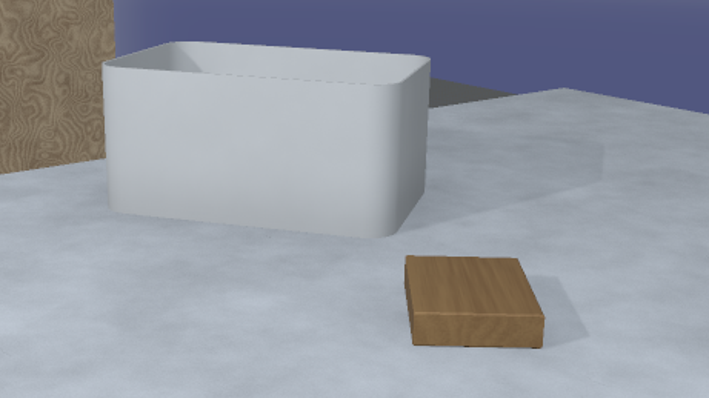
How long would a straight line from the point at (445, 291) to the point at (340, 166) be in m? about 0.144 meters
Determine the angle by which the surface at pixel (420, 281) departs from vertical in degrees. about 90°
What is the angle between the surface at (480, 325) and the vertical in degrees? about 0°
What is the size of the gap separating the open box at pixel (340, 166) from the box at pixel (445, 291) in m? about 0.078 meters
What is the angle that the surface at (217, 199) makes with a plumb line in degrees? about 0°
